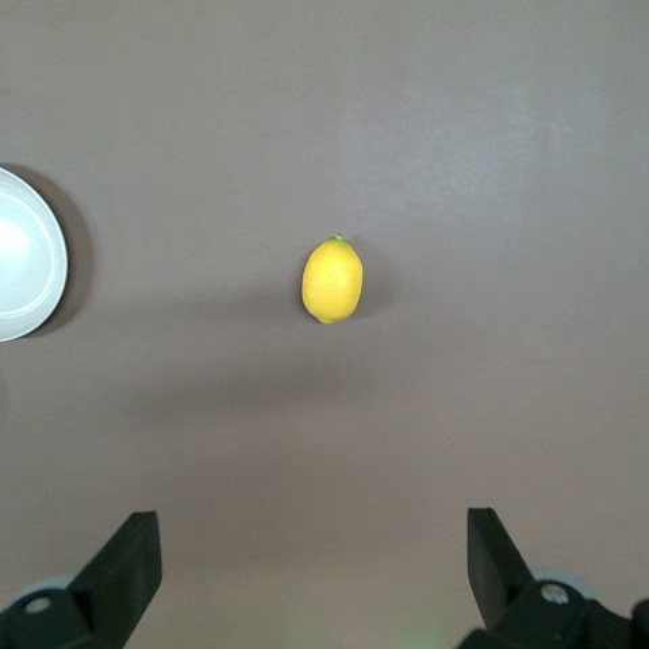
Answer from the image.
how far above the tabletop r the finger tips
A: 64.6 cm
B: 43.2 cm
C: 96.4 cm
B
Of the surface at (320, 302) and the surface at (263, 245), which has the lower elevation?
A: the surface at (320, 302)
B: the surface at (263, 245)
B
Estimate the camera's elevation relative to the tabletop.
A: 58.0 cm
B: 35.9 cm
A
